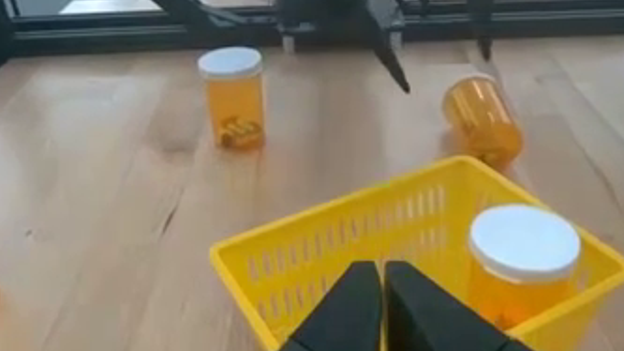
> open gripper how much for the white cap seen at [523, 241]?
A: 2.1 centimetres B: 4.6 centimetres
B
> Which is nearer to us in this shot, the basket seen at [398, 222] or the white cap seen at [523, 241]?
A: the basket B: the white cap
B
